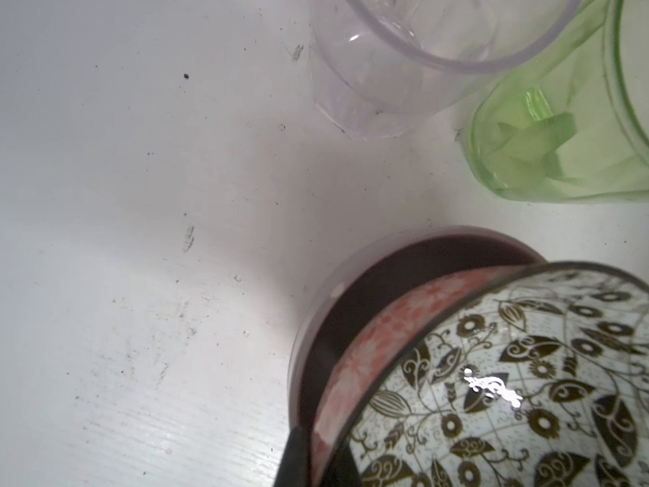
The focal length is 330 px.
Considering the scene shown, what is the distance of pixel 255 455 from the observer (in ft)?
0.546

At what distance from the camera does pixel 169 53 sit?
163 mm

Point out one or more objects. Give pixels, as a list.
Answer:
- pink-patterned bowl (382, 338)
- clear tumbler (404, 47)

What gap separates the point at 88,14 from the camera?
158mm

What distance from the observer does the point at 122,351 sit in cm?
15.6

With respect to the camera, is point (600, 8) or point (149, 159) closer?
point (600, 8)

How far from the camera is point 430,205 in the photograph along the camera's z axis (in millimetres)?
185

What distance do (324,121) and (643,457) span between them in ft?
0.575

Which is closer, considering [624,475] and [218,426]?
[624,475]

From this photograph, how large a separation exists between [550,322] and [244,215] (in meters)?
0.136

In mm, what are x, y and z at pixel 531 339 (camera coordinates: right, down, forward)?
(74, 32, 119)

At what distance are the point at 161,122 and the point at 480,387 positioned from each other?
0.182 m

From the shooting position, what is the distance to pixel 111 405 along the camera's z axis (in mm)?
155

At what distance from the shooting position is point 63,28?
155 mm

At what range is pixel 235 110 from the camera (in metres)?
0.168

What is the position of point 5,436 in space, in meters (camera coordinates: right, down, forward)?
(-0.151, 0.085, 0.147)

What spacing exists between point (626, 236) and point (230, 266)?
23.8cm

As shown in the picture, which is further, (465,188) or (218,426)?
(465,188)
